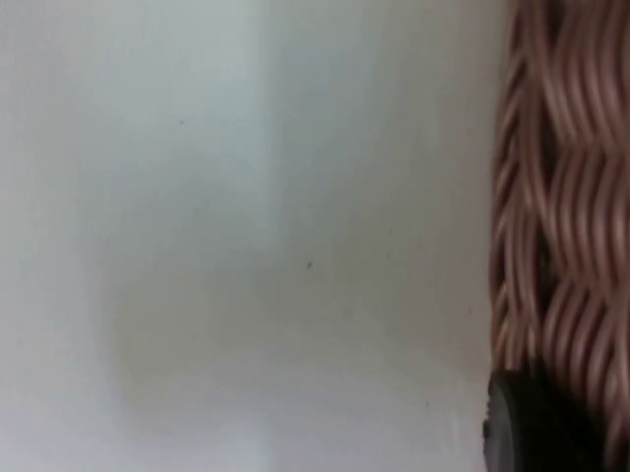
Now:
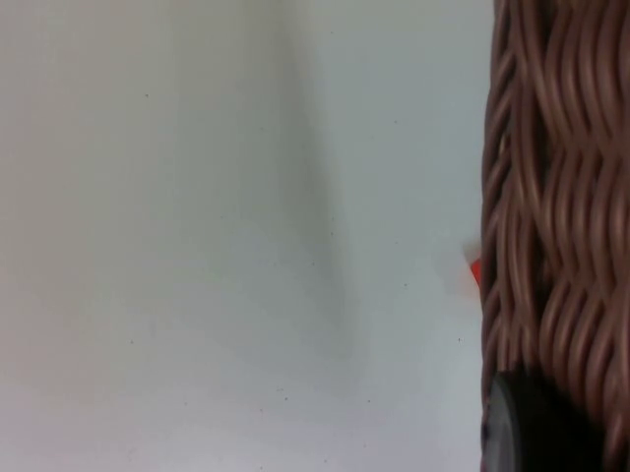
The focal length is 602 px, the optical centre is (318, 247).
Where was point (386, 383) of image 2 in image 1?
out of view
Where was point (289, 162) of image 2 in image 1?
out of view
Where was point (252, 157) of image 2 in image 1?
out of view
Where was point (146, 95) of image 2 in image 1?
out of view
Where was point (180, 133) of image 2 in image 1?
out of view
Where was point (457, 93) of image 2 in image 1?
out of view
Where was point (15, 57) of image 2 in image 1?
out of view
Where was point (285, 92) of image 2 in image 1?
out of view
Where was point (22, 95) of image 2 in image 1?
out of view
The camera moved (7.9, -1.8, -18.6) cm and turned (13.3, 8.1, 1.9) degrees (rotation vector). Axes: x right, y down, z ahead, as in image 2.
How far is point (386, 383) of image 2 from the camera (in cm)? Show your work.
Match in image 1: out of view, so can't triangulate
Depth ≈ 38.7 cm
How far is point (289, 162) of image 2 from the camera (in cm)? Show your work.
Match in image 1: out of view, so can't triangulate
Depth ≈ 36.8 cm
